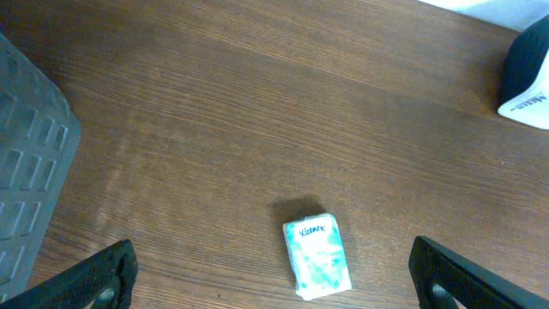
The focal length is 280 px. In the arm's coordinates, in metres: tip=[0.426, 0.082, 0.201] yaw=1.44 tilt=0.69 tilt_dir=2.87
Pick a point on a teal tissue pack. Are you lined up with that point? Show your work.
Teal tissue pack: at (311, 233)
Going straight down, the gripper lands at: (252, 229)
Error right in the image ≈ 0.059 m
Error up in the image ≈ -0.002 m
Image right, in the arm's axes = (cos(yaw), sin(yaw)) = (cos(1.44), sin(1.44)) = (0.130, 0.991)
Image up, in the arm's axes = (-sin(yaw), cos(yaw)) = (-0.991, 0.130)
Move = error right × image right + error up × image up = 0.059 × (0.130, 0.991) + (-0.002) × (-0.991, 0.130) = (0.010, 0.058) m
Goal = tip + move = (0.426, 0.082) + (0.010, 0.058) = (0.436, 0.140) m
Length of the move = √(0.010² + 0.058²) = 0.059 m
Lined up (within 0.02 m)? 0.059 ≥ 0.02, so no
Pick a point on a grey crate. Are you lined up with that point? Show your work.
Grey crate: at (39, 121)
Going straight down, the gripper lands at: (252, 229)
Error right in the image ≈ -0.169 m
Error up in the image ≈ 0.082 m
Image right, in the arm's axes = (cos(yaw), sin(yaw)) = (cos(1.44), sin(1.44)) = (0.130, 0.991)
Image up, in the arm's axes = (-sin(yaw), cos(yaw)) = (-0.991, 0.130)
Move = error right × image right + error up × image up = -0.169 × (0.130, 0.991) + 0.082 × (-0.991, 0.130) = (-0.103, -0.157) m
Goal = tip + move = (0.426, 0.082) + (-0.103, -0.157) = (0.323, -0.075) m
Length of the move = √((-0.103)² + (-0.157)²) = 0.188 m
Lined up (within 0.02 m)? 0.188 ≥ 0.02, so no
